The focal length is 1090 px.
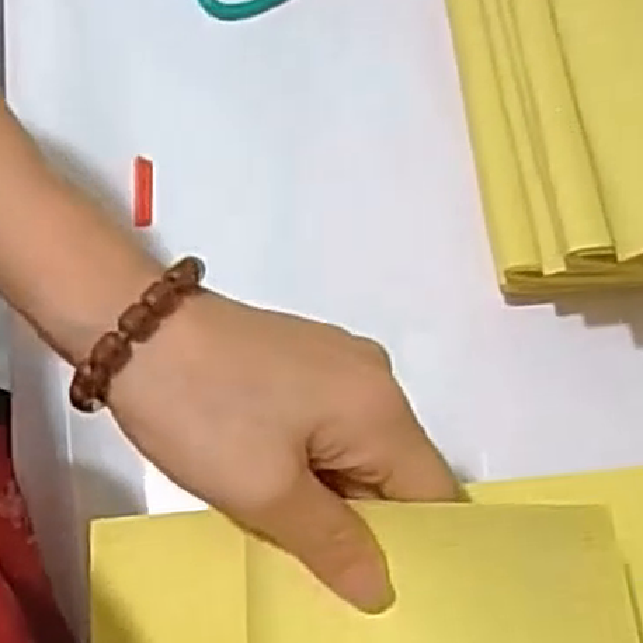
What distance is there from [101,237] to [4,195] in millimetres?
28

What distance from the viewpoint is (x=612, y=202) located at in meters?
0.388

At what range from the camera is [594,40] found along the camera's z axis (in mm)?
409

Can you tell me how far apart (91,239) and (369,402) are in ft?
0.280

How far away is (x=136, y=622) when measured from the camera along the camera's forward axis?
0.334m

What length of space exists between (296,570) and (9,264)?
119 millimetres

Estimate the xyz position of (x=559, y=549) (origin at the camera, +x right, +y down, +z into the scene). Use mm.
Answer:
(71, 68, 323)

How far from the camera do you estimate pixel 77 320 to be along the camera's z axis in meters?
0.280

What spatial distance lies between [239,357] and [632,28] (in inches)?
8.53

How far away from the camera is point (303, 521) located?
0.286 metres

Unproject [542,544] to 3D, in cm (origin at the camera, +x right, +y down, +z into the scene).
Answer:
(6.6, 6.6, 32.3)

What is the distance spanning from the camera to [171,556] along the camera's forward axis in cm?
33.9

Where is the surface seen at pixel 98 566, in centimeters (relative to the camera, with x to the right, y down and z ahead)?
(-6.8, 7.5, 33.5)

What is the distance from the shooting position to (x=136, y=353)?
0.925ft

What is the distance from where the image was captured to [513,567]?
322 mm

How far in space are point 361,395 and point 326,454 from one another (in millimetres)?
18

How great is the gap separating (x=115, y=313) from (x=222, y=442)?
4.3 cm

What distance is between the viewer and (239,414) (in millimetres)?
278
